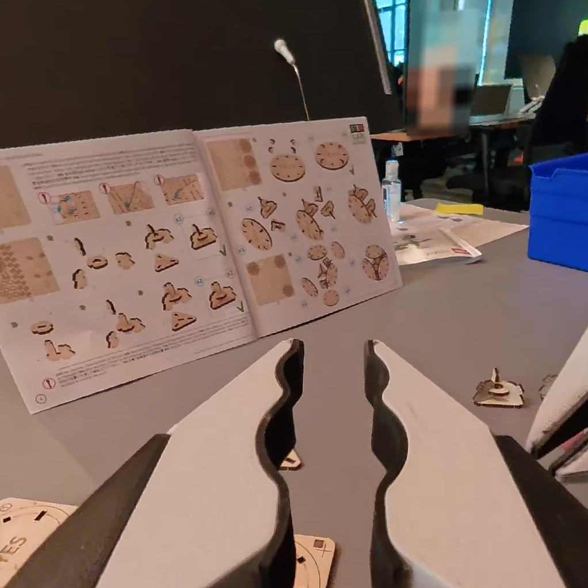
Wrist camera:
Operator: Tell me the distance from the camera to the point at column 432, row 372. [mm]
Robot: ~333 mm
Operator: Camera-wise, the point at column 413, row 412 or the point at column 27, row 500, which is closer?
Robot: the point at column 413, row 412
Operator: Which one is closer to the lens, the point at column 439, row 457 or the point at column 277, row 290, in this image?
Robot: the point at column 439, row 457
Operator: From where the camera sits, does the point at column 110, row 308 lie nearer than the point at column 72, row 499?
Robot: no
